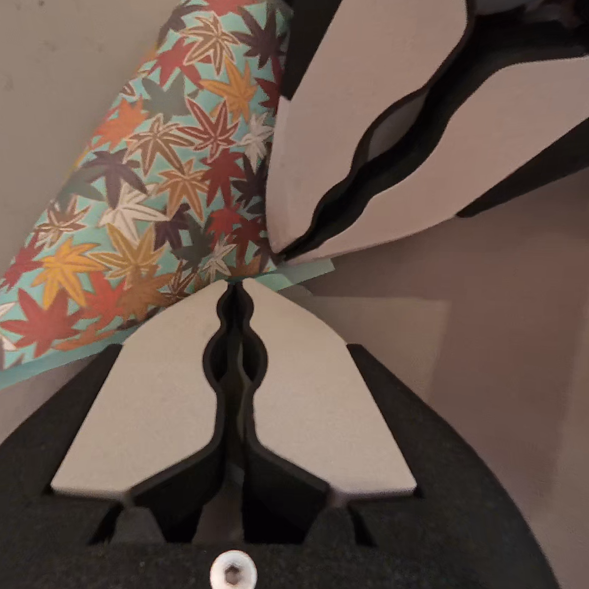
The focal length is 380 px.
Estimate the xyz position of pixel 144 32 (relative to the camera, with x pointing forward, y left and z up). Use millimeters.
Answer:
(161, 66, 113)

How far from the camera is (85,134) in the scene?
0.487 feet

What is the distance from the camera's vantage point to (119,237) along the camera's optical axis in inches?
3.89

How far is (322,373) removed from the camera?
0.286ft

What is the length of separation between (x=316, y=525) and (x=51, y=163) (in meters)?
0.16

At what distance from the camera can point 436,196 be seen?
114 mm

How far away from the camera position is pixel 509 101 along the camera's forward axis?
0.10 metres

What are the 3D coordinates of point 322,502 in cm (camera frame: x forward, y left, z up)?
(6.4, -0.4, -3.5)

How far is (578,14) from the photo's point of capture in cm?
9.2

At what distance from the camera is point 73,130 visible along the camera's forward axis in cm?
14.8

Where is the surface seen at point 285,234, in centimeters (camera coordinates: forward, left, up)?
(12.9, 0.4, 2.0)

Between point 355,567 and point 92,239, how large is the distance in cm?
9.2

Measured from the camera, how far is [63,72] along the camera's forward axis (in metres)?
0.15

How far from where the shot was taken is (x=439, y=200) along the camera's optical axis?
0.376ft
